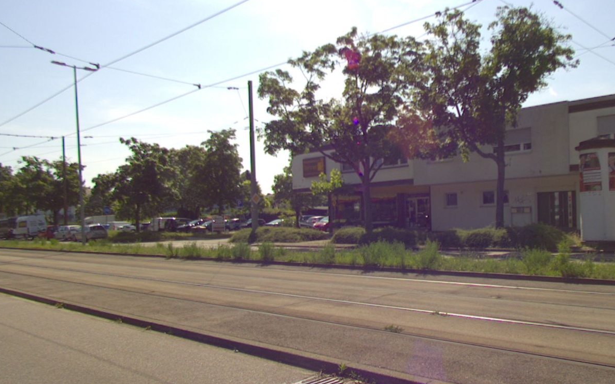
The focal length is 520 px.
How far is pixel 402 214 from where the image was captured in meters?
36.7

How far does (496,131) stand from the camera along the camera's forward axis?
70.8 feet

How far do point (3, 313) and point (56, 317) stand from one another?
4.58ft

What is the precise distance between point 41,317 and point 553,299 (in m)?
8.90

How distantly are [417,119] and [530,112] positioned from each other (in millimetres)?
6217

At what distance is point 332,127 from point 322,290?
17.4 meters

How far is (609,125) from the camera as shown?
24.9 m

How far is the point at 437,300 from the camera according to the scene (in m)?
8.66

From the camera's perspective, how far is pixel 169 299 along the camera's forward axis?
420 inches

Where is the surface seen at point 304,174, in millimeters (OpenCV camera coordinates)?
(-121, -1331, 40955)

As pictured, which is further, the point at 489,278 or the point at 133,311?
the point at 489,278

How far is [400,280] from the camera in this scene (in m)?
11.7

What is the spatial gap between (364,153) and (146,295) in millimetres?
14559

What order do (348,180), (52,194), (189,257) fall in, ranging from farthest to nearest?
(52,194), (348,180), (189,257)

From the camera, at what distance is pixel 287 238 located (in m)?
31.5

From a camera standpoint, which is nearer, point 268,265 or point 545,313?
point 545,313

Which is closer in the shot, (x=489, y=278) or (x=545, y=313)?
(x=545, y=313)

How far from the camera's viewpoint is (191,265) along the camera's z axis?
1882 centimetres

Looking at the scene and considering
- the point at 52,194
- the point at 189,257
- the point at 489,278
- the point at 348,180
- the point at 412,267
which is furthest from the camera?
the point at 52,194

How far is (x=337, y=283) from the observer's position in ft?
38.7

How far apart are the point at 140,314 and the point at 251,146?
2682 cm

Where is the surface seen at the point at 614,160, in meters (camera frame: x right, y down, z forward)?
(11.77, -1.20, 18.83)

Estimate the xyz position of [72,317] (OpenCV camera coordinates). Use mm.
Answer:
(-4116, 2164, 9492)
